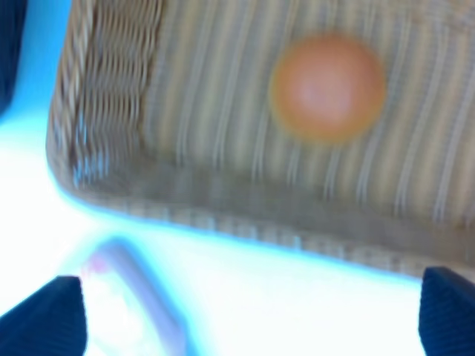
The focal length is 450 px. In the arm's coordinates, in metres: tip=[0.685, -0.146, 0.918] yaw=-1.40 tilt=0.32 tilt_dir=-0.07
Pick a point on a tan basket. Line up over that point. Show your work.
Tan basket: at (164, 133)
Spot straight below the gripper: (227, 223)
Gap right in the picture ≈ -0.036 m
Gap up in the picture ≈ 0.049 m
Picture right, in the arm's axes = (cos(yaw), sin(yaw)) = (cos(-1.40), sin(-1.40)) = (0.170, -0.985)
Picture up, in the arm's axes = (-sin(yaw), cos(yaw)) = (0.985, 0.170)
Move = gap right × picture right + gap up × picture up = -0.036 × (0.170, -0.985) + 0.049 × (0.985, 0.170) = (0.042, 0.044) m
Target = tip + move = (0.685, -0.146) + (0.042, 0.044) = (0.727, -0.102) m
Distance to move = √(0.042² + 0.044²) = 0.061 m
Already lined up (within 0.02 m)? 0.061 ≥ 0.02, so no
